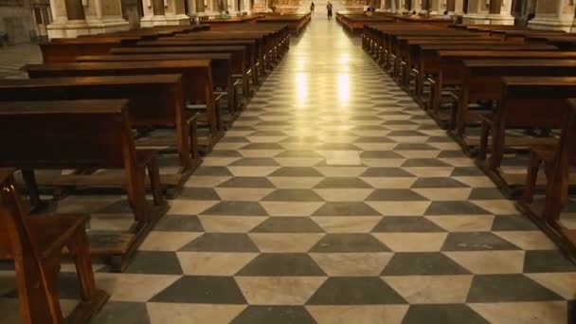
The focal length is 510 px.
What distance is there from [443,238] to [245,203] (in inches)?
60.2

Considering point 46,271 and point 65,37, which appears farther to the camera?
point 65,37

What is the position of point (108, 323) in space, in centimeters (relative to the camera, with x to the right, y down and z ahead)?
(-89, 80, 250)

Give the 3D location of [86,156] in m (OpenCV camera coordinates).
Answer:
(-1.31, -0.03, 3.29)

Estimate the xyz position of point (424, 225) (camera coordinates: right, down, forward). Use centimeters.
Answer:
(96, 45, 355)

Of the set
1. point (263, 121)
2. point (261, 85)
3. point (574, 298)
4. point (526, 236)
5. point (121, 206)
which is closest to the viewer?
point (574, 298)

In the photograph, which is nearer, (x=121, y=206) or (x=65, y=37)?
(x=121, y=206)

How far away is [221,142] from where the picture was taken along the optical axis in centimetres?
582

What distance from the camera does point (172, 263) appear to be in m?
3.09

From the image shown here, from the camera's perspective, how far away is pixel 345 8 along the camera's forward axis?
44625mm

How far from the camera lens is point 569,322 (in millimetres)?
2453

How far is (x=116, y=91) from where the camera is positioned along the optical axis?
427 centimetres

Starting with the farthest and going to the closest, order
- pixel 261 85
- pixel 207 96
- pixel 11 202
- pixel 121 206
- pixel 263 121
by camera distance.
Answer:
1. pixel 261 85
2. pixel 263 121
3. pixel 207 96
4. pixel 121 206
5. pixel 11 202

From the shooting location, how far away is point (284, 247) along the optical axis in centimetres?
326

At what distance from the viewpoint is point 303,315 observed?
8.31 ft

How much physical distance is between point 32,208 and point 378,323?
9.41 feet

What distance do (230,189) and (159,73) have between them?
167 centimetres

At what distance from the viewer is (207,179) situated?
15.0 feet

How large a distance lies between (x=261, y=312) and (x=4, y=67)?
533 inches

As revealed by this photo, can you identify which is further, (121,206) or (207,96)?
(207,96)

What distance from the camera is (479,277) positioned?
2881 mm

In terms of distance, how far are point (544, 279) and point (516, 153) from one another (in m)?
2.56

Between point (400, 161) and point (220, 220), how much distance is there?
2.13 meters
